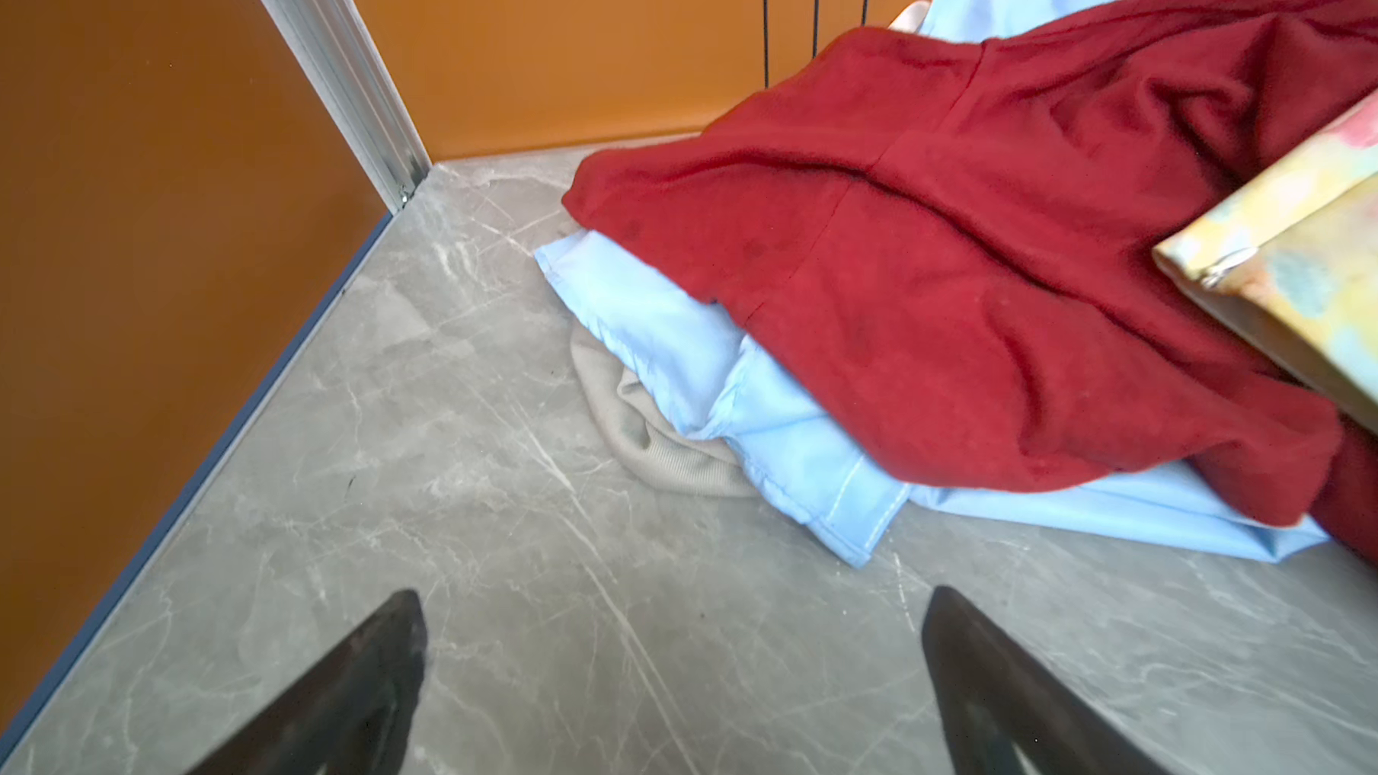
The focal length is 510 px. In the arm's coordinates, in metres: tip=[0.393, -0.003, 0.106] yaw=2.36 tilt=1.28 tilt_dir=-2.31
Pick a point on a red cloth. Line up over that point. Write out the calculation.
Red cloth: pixel (919, 214)
Spot straight below the gripper: (714, 734)
Offset right in the picture ≈ 0.097 m
Offset up in the picture ≈ 0.141 m
Picture right, in the arm's axes = (cos(yaw), sin(yaw)) = (cos(2.36), sin(2.36)) = (-0.710, 0.704)
Picture up, in the arm's axes = (-sin(yaw), cos(yaw)) = (-0.704, -0.710)
Move = offset right * picture right + offset up * picture up = 0.097 * (-0.710, 0.704) + 0.141 * (-0.704, -0.710) = (-0.168, -0.032) m
New position = tip + move = (0.393, -0.003) + (-0.168, -0.032) = (0.225, -0.035) m
Length of the move = sqrt((-0.168)^2 + (-0.032)^2) = 0.171 m
Lined up before moving (within 0.02 m)? 0.171 >= 0.02, so no
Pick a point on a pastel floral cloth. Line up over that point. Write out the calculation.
Pastel floral cloth: pixel (1275, 240)
Spot straight below the gripper: (714, 734)
Offset right in the picture ≈ 0.213 m
Offset up in the picture ≈ 0.116 m
Picture right, in the arm's axes = (cos(yaw), sin(yaw)) = (cos(2.36), sin(2.36)) = (-0.710, 0.704)
Picture up, in the arm's axes = (-sin(yaw), cos(yaw)) = (-0.704, -0.710)
Move = offset right * picture right + offset up * picture up = 0.213 * (-0.710, 0.704) + 0.116 * (-0.704, -0.710) = (-0.233, 0.068) m
New position = tip + move = (0.393, -0.003) + (-0.233, 0.068) = (0.160, 0.065) m
Length of the move = sqrt((-0.233)^2 + 0.068^2) = 0.243 m
Lined up before moving (within 0.02 m)? 0.243 >= 0.02, so no
